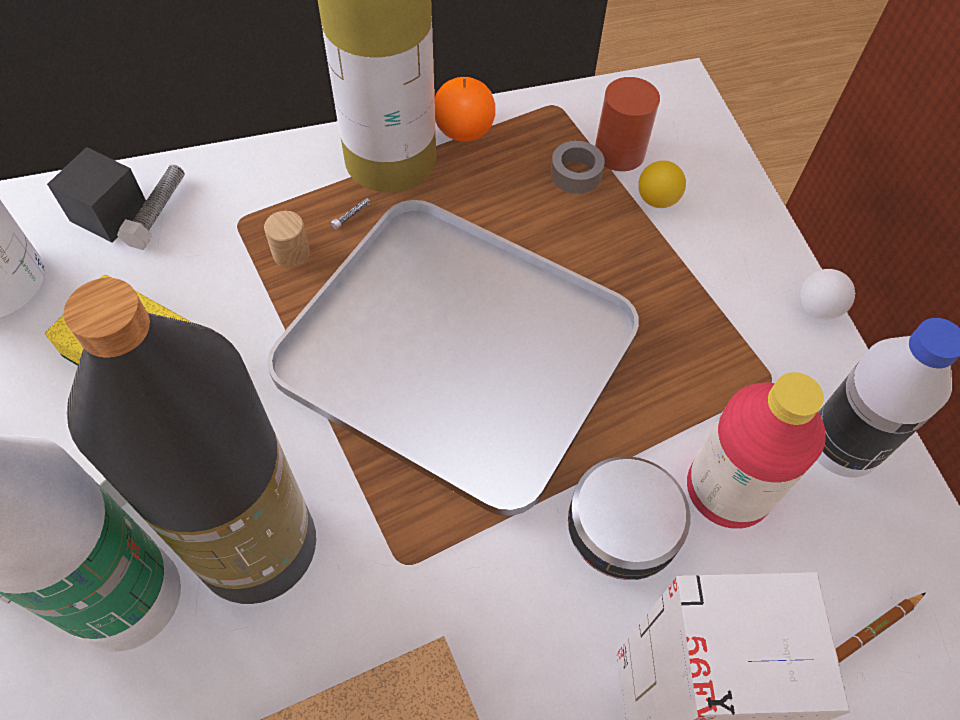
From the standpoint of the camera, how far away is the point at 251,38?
103.7 cm

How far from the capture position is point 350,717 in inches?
21.40

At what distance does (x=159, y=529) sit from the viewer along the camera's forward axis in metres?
0.472

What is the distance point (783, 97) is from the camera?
5.830 ft

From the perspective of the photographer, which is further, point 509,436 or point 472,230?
point 472,230

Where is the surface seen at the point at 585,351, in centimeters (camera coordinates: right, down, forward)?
(8.8, -0.7, 70.5)

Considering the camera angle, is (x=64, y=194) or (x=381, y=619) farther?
(x=64, y=194)

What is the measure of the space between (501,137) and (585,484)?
0.380 meters

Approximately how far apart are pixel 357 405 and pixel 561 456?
0.546 feet

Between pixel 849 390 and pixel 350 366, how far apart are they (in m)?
0.379

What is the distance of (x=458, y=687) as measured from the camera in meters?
0.554

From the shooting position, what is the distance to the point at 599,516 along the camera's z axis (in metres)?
0.601

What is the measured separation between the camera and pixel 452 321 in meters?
0.717

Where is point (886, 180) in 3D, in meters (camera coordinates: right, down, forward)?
(0.471, -0.208, 0.982)

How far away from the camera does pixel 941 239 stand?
916 mm

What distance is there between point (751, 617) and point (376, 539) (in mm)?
297

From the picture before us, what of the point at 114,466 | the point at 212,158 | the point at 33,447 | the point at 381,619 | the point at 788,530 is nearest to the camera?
the point at 114,466
